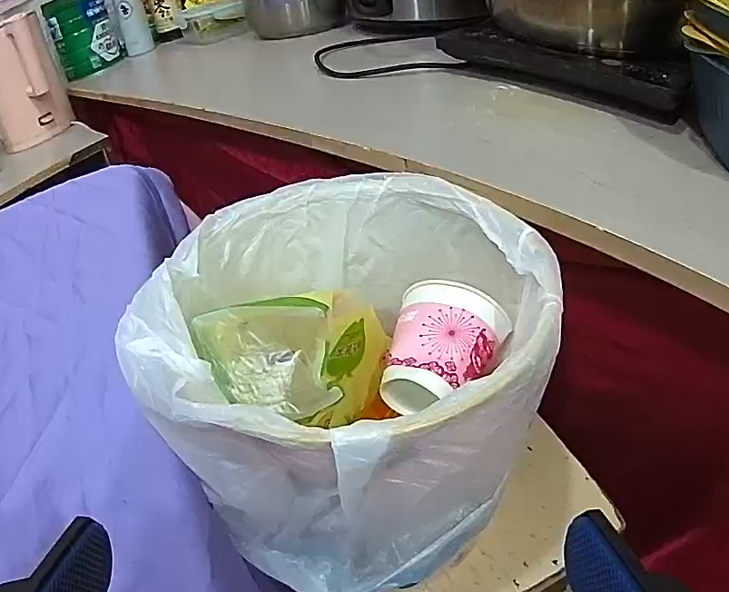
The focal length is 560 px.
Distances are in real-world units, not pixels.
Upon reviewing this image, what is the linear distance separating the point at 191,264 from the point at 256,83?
392mm

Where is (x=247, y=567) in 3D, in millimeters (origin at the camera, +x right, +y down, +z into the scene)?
(-69, 160, 302)

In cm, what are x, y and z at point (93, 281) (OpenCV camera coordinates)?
(-22.0, -1.7, 42.5)

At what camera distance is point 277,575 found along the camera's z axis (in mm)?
306

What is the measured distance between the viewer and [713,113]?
0.39 metres

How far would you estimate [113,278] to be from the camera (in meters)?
0.42

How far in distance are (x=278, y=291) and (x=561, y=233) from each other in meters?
0.23

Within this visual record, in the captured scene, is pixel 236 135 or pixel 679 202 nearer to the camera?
pixel 679 202

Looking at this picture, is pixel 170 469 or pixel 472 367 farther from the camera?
pixel 472 367

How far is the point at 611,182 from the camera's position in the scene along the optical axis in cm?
38.1

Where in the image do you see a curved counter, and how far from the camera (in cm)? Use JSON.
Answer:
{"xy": [609, 183], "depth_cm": 37.9}

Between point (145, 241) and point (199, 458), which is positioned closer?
point (199, 458)

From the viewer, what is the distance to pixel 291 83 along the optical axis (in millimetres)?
643

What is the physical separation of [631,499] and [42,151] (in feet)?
3.30

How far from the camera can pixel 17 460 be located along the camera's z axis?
284mm

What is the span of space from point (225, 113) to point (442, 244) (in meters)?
0.31

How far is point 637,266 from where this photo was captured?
0.33 m

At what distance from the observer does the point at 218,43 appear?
0.94 meters
